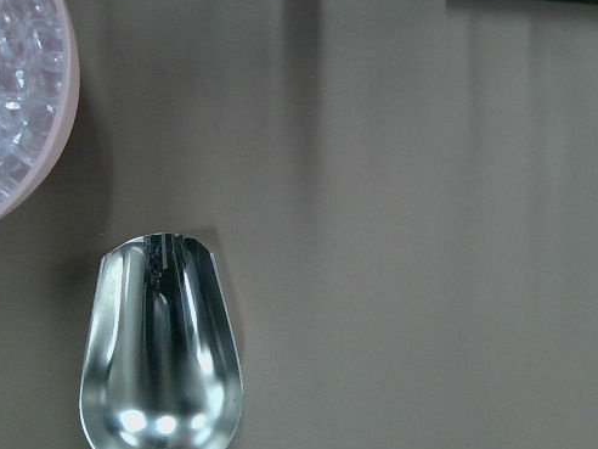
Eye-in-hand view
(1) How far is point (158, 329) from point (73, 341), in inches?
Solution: 2.7 inches
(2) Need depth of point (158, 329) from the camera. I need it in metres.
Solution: 0.343 metres
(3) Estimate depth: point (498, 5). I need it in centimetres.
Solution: 37.4 centimetres
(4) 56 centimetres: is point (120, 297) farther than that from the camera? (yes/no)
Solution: no
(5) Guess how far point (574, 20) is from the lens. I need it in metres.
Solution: 0.377 metres
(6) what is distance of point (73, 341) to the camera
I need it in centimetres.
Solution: 36.6 centimetres
